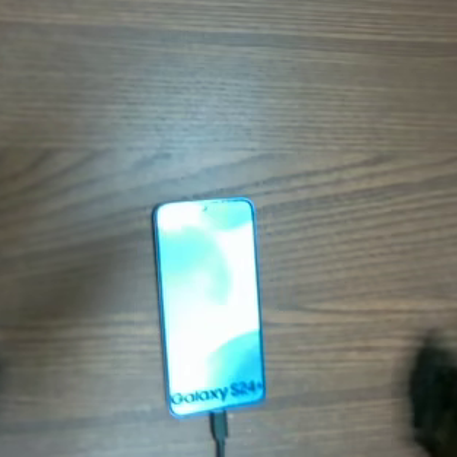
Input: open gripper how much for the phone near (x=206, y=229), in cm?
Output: 7.4 centimetres
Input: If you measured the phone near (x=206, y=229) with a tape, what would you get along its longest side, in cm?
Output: 15.7 centimetres
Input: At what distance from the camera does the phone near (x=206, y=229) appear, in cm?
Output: 35.1 centimetres
